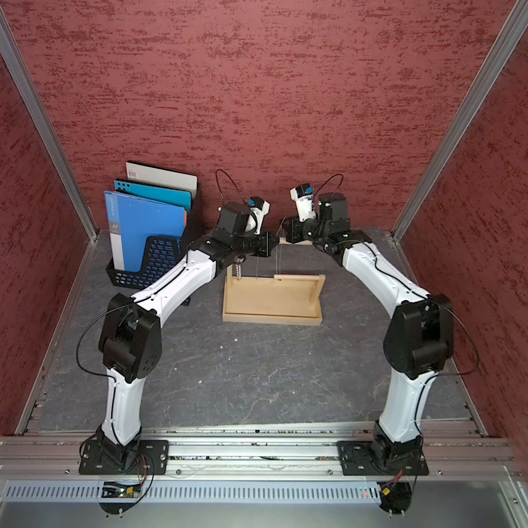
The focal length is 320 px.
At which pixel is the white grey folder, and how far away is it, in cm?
(159, 177), 99.7 cm
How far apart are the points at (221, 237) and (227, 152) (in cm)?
42.2
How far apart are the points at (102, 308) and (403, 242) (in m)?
1.141
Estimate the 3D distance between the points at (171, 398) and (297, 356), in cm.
36.8
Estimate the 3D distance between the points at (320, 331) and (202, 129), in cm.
70.3
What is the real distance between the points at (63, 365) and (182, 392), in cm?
35.0
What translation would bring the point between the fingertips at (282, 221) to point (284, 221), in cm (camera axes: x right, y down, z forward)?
0.4, 0.1, -2.0
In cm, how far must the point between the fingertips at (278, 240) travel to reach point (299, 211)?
9.8
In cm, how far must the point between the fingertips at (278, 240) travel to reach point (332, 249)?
19.9
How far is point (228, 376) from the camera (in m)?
0.883
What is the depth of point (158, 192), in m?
0.936
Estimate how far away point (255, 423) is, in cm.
81.0
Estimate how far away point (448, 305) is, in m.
0.520
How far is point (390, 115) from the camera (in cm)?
91.8
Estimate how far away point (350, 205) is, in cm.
119.0
